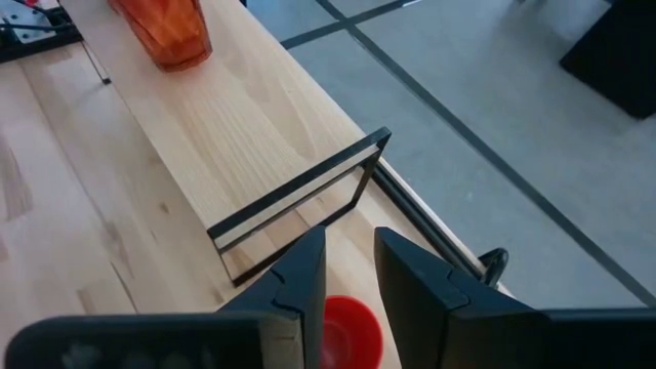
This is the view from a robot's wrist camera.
[request] What's the camera depth reading for the surface at [514, 124]? I need it in m. Reply in plain English.
[reply] The depth at the surface at [514, 124] is 1.83 m.
[request] Can you measure the surface at [448, 100] to the surface at [267, 64]? I need it in m. Reply in plain English.
[reply] From the surface at [448, 100] to the surface at [267, 64] it is 1.65 m.
[request] If I'm looking through this camera, how far away is the surface at [267, 64]? I need it in m. Reply in plain English.
[reply] From the viewpoint of this photo, the surface at [267, 64] is 0.41 m away.
